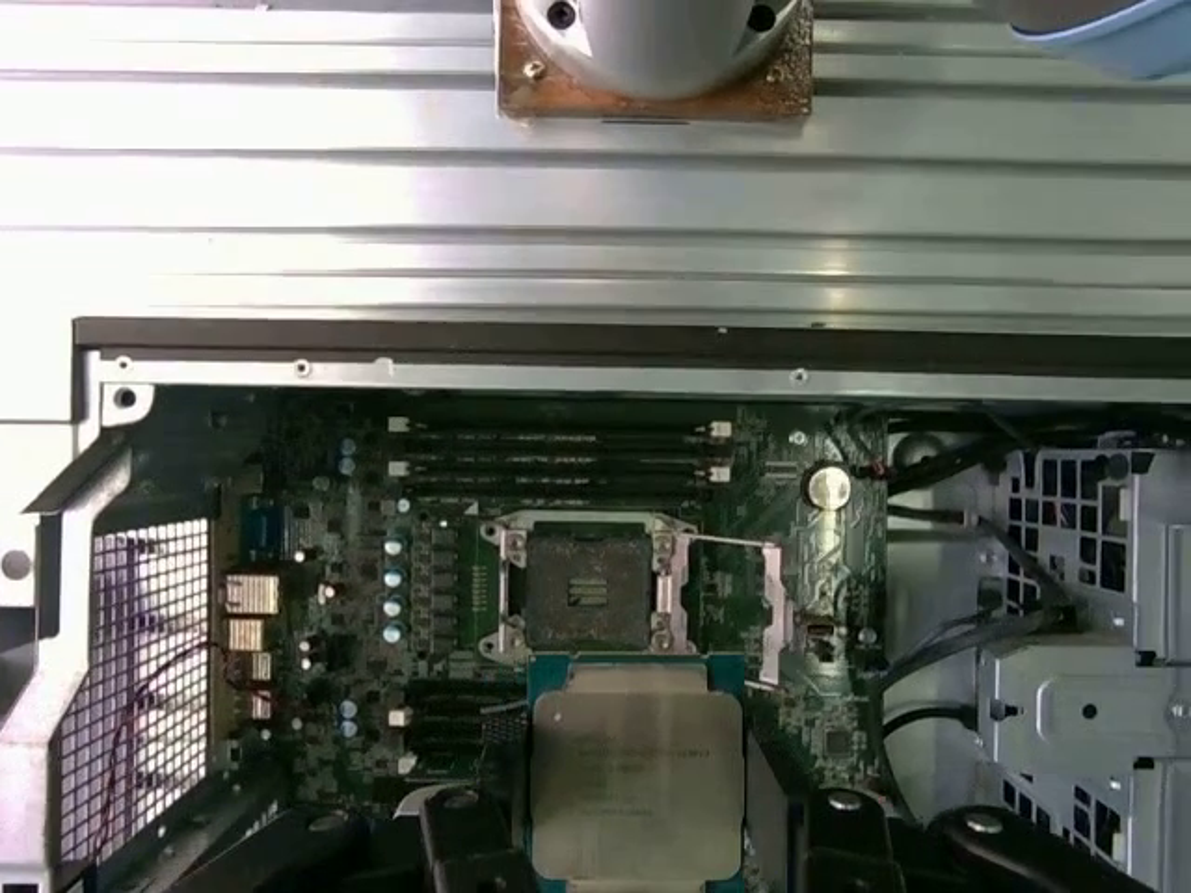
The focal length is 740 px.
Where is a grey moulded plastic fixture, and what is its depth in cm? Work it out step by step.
Location: (629, 47)
Edge pixels: (542, 50), (775, 50)
Span in the image = 775 − 542 = 233 px
Real span ≈ 11.2 cm
Distance from the camera = focal length × real span / span in the image = 740 × 11.2 / 233 = 35.6 cm
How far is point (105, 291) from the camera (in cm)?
37.4
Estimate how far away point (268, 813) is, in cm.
32.8
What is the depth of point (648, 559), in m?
0.349
